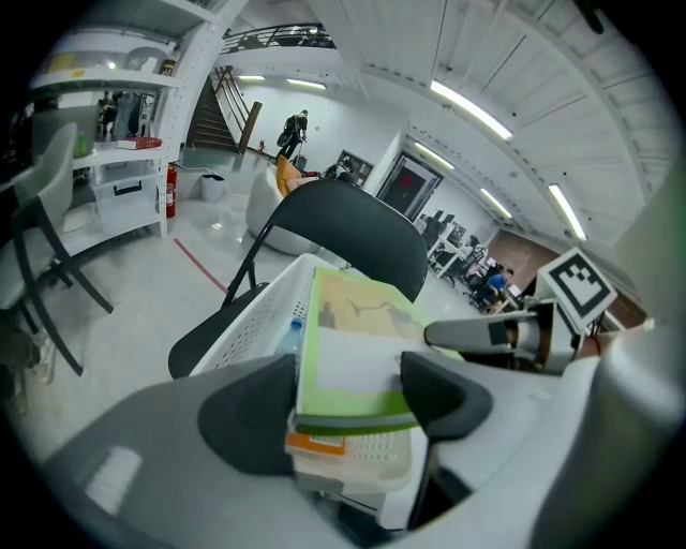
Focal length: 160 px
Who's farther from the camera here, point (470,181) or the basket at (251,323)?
Point (470,181), by depth.

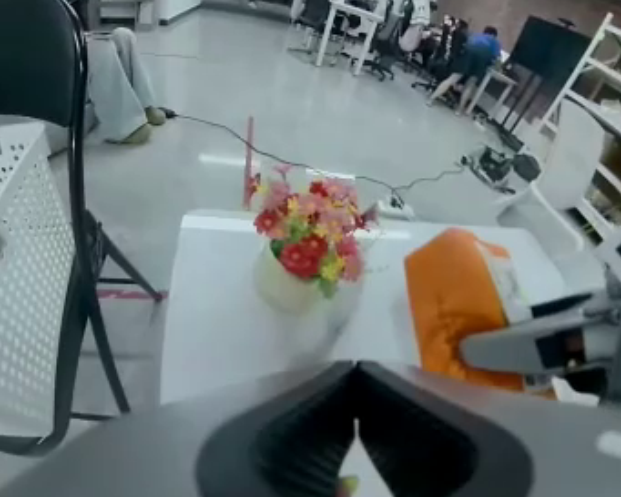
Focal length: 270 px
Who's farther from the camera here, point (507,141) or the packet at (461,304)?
Point (507,141), by depth.

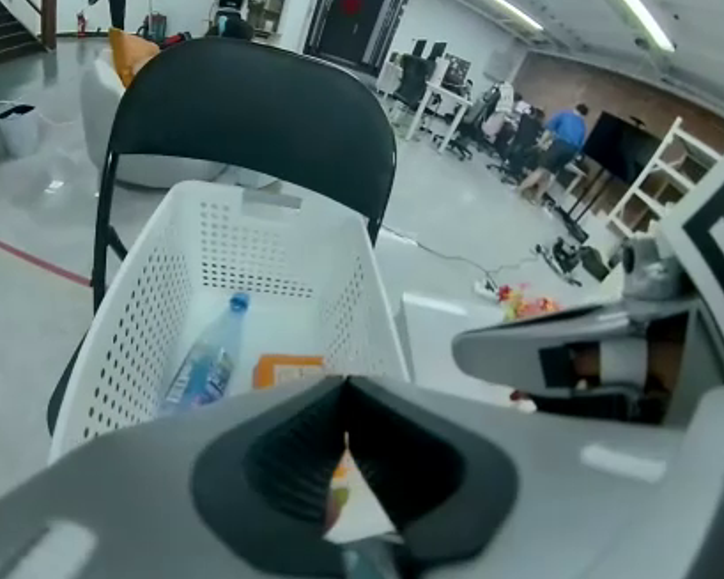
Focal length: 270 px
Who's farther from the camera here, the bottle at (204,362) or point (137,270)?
The bottle at (204,362), by depth.

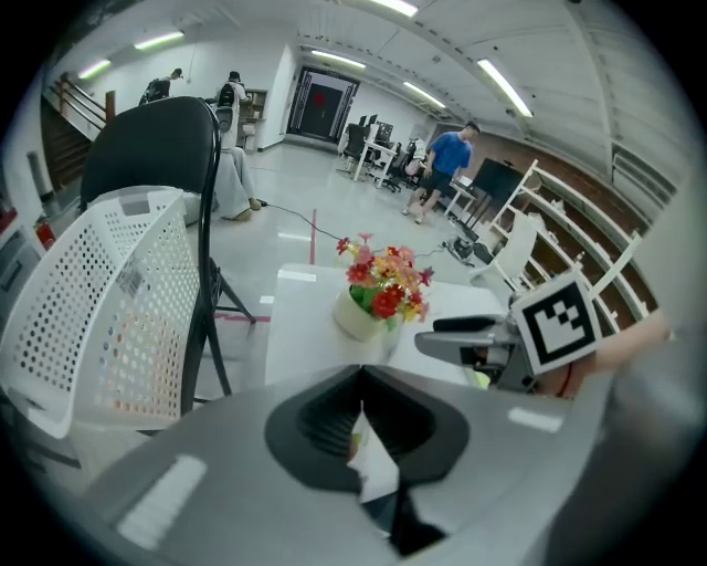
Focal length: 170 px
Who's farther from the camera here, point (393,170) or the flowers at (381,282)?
Point (393,170), by depth.

